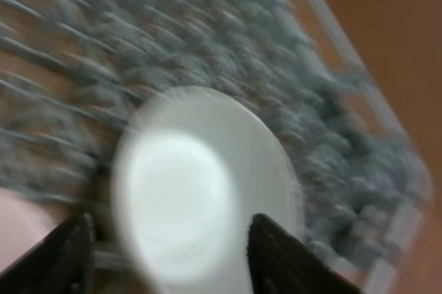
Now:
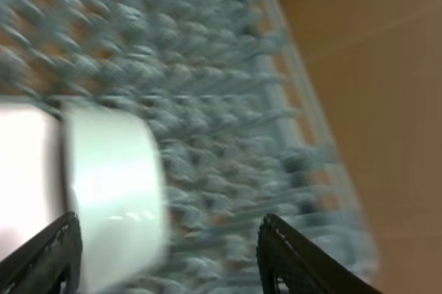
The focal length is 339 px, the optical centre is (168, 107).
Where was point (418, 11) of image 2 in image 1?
out of view
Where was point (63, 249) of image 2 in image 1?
on the gripper
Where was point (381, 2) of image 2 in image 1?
out of view
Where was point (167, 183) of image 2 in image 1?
hidden
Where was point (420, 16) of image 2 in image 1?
out of view
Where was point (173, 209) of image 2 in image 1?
hidden
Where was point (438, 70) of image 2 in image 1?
out of view
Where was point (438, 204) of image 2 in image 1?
out of view
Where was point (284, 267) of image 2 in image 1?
on the gripper
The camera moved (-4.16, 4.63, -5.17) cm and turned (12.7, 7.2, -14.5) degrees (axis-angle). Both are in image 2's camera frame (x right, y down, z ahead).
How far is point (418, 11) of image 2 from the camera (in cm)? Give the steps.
Match in image 1: out of view, so can't triangulate
Estimated depth: about 57.4 cm
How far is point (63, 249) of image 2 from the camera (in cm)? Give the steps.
Match in image 1: it moves with the camera, so can't triangulate
Estimated depth: about 8.0 cm
